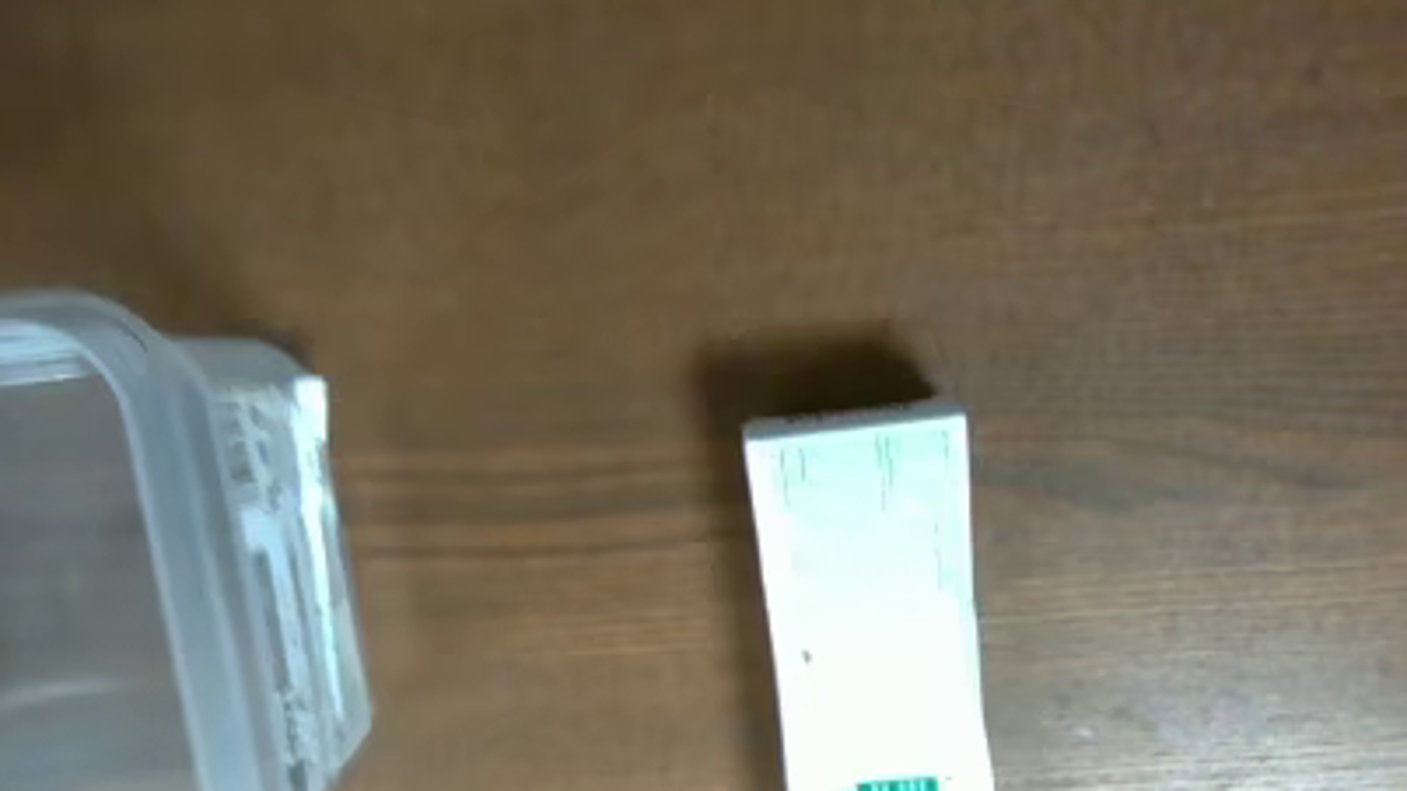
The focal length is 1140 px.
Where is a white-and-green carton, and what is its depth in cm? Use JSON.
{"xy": [859, 477], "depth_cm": 25.9}
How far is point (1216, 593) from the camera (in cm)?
28.9
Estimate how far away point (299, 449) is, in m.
0.264
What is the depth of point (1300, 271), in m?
0.277
